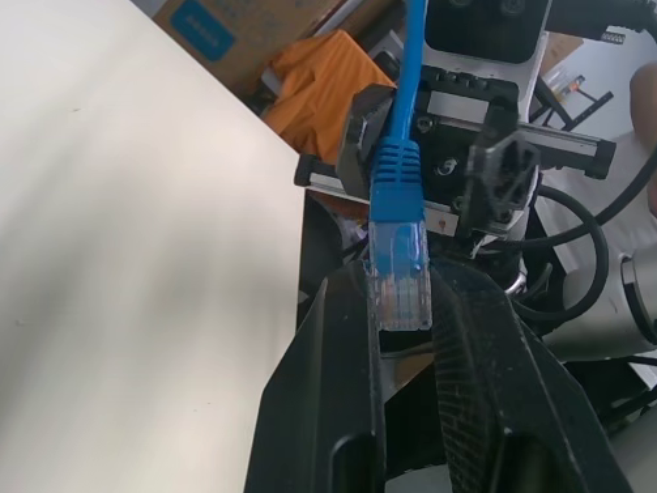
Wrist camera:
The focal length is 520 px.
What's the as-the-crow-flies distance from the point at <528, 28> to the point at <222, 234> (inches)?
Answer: Best guess: 10.9 in.
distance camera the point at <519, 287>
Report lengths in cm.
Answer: It's 26.6 cm away.
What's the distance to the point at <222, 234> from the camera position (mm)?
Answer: It's roughly 390 mm from the lens.
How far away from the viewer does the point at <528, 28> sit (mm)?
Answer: Approximately 162 mm.
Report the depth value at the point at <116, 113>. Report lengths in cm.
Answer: Looks like 38.5 cm.
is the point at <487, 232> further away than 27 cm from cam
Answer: No
